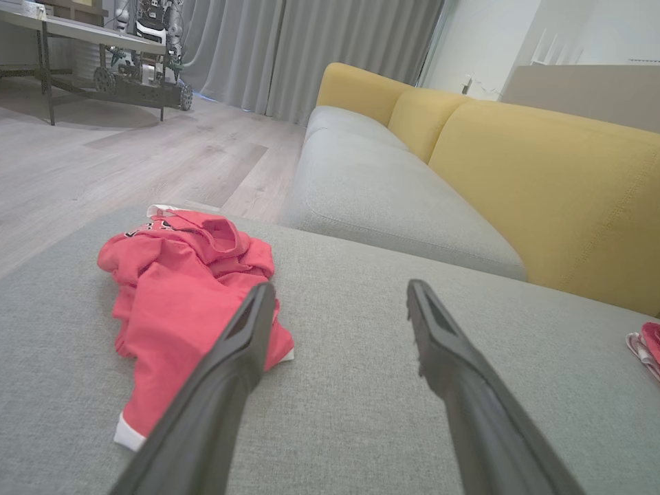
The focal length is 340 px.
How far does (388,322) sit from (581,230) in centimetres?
60.4

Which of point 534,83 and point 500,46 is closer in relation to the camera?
point 534,83

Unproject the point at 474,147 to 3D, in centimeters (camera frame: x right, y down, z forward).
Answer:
(53.9, -37.1, 124.2)

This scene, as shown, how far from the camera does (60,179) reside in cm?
121.7

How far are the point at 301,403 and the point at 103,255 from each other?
20.0 centimetres

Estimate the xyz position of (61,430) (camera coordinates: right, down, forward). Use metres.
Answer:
(-0.153, 0.104, 0.185)

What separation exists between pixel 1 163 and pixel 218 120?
1744mm

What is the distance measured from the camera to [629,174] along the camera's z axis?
629 millimetres

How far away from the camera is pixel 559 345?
37.1 centimetres

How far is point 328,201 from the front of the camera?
28.32 inches

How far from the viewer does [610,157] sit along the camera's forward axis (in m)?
0.673

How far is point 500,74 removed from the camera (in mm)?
1801

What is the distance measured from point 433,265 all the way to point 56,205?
1177mm

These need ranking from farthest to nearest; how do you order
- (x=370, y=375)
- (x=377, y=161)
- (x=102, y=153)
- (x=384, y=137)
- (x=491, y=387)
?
(x=384, y=137)
(x=102, y=153)
(x=377, y=161)
(x=370, y=375)
(x=491, y=387)

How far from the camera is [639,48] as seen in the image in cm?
125.7

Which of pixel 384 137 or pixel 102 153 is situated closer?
pixel 102 153

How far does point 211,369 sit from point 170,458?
0.020m

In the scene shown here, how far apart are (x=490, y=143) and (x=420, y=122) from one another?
34.60 inches

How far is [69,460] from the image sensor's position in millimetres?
173

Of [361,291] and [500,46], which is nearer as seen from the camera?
[361,291]

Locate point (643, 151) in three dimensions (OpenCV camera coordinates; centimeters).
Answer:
(61.4, -18.9, 62.5)

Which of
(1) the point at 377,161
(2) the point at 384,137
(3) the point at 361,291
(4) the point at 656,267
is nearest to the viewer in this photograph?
(3) the point at 361,291

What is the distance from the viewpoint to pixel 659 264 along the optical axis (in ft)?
2.180
